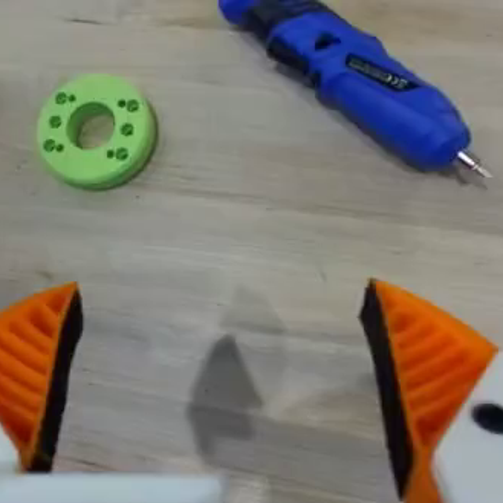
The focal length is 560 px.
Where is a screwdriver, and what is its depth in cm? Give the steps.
Pixel: (366, 84)
Opposite edges: (338, 109), (385, 51)
Size in the image = sqrt((385 - 338)^2 + (109 - 51)^2) = 75 px
Physical size: about 4.7 cm
Distance from the camera = focal length * physical size / size in the image = 560 * 4.7 / 75 = 35.1 cm
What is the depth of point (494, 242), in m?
0.374
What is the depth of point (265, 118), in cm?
41.7
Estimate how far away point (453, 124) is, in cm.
35.0
